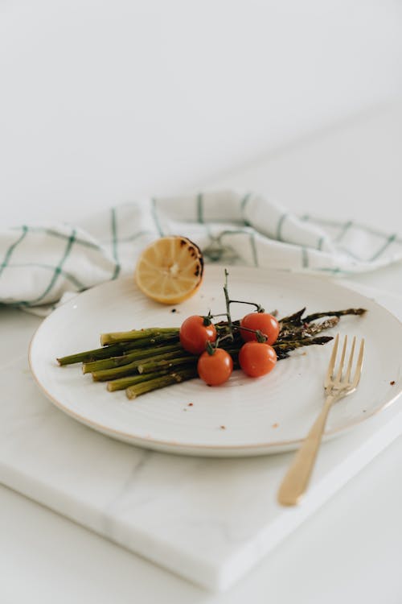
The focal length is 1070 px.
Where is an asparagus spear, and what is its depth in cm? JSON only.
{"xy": [116, 349], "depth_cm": 80.0}
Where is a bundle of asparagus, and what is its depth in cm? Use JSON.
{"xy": [178, 364], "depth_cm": 77.6}
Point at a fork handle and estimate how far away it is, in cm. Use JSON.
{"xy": [304, 460], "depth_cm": 64.7}
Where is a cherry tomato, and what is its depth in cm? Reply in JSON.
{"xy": [261, 325], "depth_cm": 79.1}
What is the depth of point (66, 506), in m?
0.679
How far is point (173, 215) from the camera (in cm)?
109.5
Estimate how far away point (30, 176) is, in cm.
105.6
